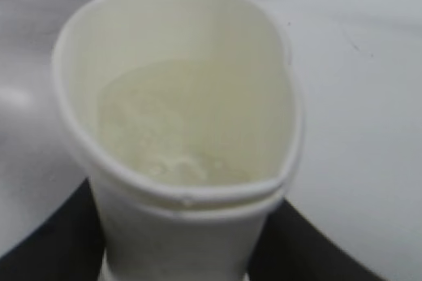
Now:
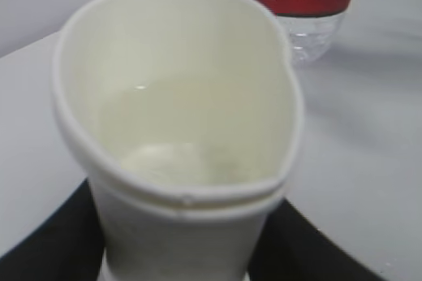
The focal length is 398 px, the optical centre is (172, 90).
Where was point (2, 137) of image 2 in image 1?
out of view
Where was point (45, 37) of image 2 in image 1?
out of view
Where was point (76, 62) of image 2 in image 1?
moved
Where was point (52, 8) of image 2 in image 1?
out of view
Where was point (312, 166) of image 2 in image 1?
[43, 90]
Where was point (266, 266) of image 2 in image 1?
on the gripper
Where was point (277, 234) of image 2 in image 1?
on the gripper
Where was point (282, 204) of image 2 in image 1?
on the gripper
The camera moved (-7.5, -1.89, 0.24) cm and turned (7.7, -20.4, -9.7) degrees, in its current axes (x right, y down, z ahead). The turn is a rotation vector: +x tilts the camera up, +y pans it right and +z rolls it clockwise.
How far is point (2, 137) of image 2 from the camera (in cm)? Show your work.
Match in image 1: out of view, so can't triangulate
Depth by eye ≈ 29.6 cm
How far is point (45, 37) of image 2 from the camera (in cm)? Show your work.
Match in image 1: out of view, so can't triangulate
Depth by eye ≈ 43.5 cm
